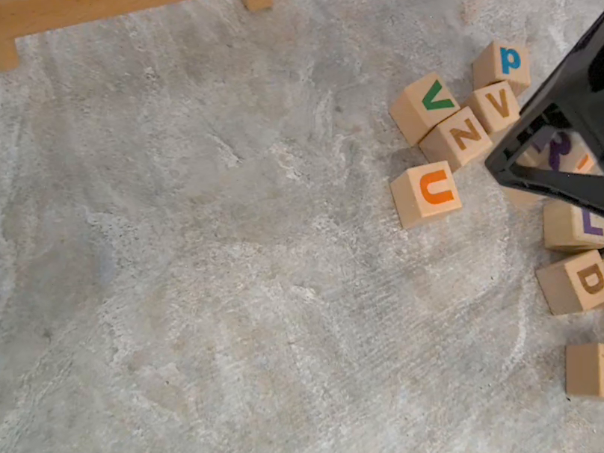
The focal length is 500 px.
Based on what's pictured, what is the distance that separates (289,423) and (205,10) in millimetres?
244

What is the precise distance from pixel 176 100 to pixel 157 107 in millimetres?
12

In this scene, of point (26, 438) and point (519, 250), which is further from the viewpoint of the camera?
point (519, 250)

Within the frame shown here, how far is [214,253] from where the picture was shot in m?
0.29

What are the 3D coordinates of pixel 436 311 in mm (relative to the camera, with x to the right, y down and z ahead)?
(86, 50, 314)

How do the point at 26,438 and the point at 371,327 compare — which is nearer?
the point at 26,438

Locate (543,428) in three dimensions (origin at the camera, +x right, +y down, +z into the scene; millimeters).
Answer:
(152, 118, 311)

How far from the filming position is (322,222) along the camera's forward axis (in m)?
0.31

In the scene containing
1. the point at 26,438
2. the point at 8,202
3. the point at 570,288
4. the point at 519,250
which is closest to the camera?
the point at 26,438

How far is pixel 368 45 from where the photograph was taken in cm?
34.8

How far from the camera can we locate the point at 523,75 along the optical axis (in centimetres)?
33.6

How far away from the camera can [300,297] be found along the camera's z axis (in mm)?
298

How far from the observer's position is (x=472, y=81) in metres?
0.36

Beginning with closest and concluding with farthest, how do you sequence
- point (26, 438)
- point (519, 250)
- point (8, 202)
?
point (26, 438), point (8, 202), point (519, 250)

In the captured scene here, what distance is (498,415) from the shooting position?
1.006 feet

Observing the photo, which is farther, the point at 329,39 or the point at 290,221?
the point at 329,39

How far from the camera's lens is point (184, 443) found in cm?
26.9

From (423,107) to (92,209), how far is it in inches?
8.01

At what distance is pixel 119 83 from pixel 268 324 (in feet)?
0.53

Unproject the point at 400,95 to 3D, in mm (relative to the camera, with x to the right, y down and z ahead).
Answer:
(65, -81, 320)

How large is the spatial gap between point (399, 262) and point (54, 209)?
20.0cm

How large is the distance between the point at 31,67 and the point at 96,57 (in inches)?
1.37

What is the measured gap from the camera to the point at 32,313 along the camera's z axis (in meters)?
0.27
